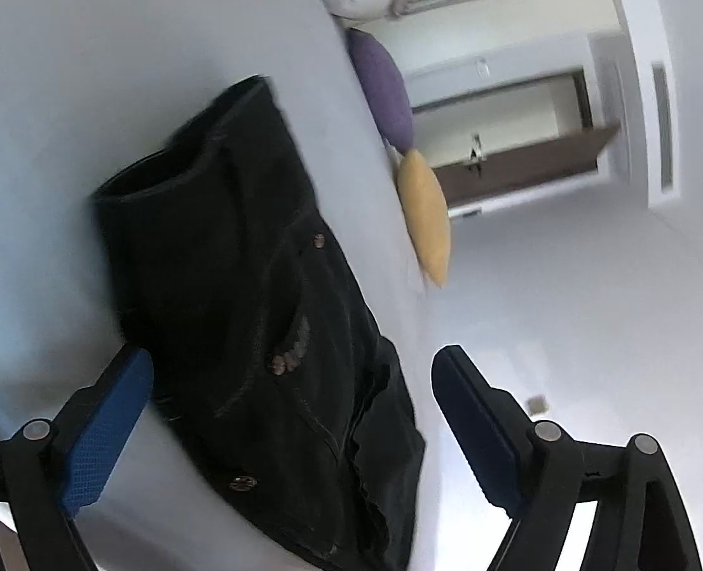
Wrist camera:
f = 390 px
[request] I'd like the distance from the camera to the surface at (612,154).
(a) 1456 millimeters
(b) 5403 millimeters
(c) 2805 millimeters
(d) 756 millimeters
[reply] c
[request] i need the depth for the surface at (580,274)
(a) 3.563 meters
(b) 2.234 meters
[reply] b
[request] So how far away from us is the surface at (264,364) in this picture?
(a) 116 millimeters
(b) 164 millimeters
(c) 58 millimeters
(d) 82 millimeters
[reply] b
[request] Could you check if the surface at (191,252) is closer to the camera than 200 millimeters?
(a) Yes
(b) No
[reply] a
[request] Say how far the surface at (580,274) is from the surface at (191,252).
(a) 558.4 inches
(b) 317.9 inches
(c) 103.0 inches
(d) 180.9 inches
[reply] c
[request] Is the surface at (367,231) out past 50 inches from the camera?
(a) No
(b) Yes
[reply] a
